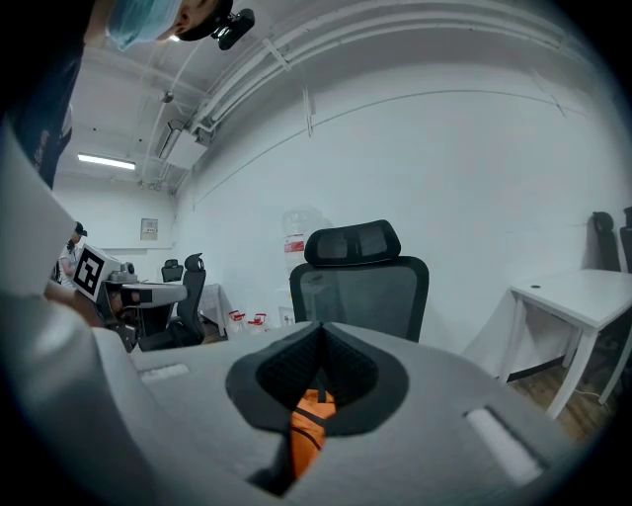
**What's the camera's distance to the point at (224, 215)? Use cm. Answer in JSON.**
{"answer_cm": 171}

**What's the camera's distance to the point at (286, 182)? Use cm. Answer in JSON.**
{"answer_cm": 122}

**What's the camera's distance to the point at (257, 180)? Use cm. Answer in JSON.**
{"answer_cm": 141}

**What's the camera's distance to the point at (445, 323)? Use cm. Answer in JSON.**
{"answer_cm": 68}

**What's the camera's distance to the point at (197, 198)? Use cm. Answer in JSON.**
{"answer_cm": 225}

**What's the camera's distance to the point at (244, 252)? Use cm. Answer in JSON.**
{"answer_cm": 149}

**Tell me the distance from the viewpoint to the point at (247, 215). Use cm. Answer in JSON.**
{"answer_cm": 147}

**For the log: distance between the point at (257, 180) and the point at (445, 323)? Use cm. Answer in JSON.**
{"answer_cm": 197}

